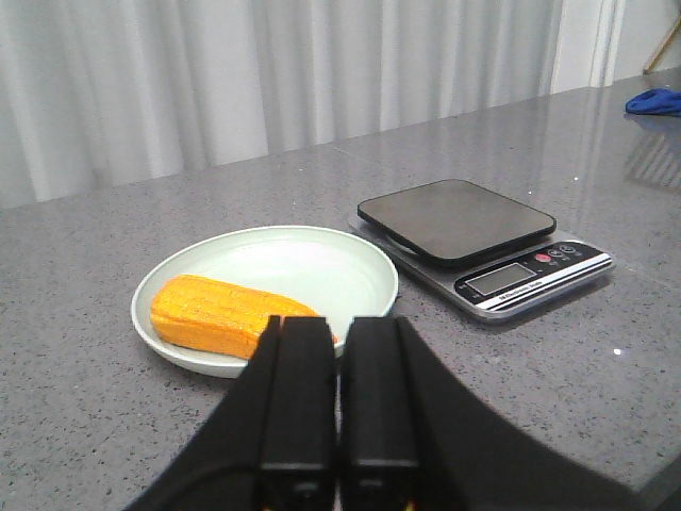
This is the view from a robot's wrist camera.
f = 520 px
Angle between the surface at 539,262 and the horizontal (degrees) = 3
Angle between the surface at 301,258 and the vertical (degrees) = 70
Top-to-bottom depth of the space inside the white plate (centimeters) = 2.4
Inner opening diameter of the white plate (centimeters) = 19.1
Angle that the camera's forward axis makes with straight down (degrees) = 62
